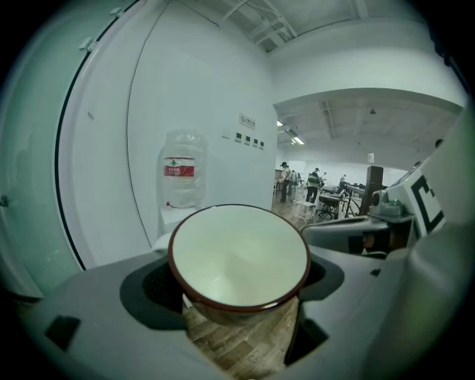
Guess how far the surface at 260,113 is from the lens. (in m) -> I'd estimate 1.208 meters.
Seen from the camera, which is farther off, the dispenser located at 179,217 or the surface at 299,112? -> It would be the surface at 299,112.
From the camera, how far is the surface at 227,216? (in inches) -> I'd estimate 4.0 inches.
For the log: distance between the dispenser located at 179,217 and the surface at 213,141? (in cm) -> Estimated: 64.8 centimeters.
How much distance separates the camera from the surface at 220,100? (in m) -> Roughly 0.818 meters from the viewpoint.
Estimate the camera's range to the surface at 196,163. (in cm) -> About 57.1 centimeters.
